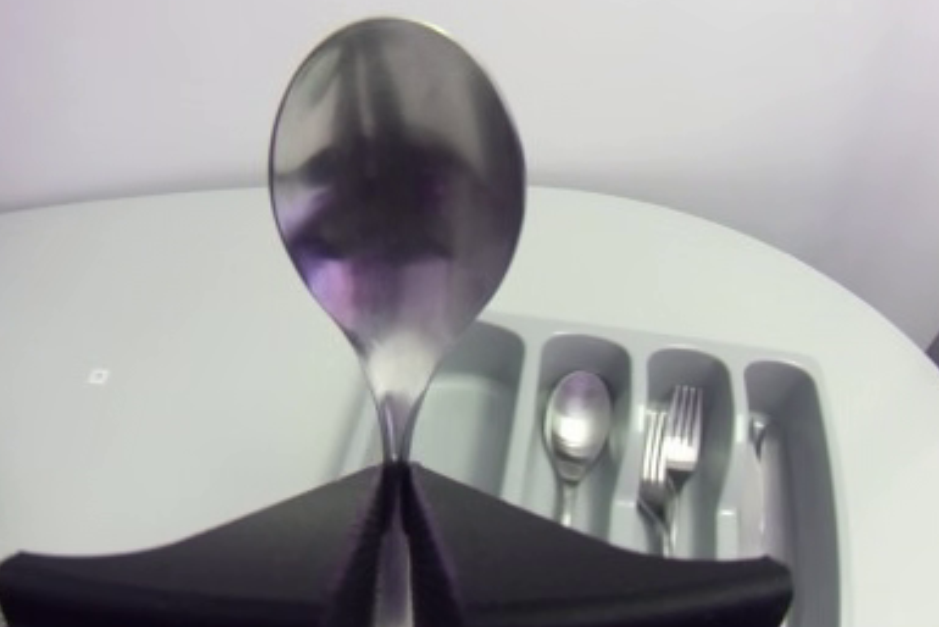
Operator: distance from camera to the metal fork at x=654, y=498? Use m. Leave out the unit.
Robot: 0.295
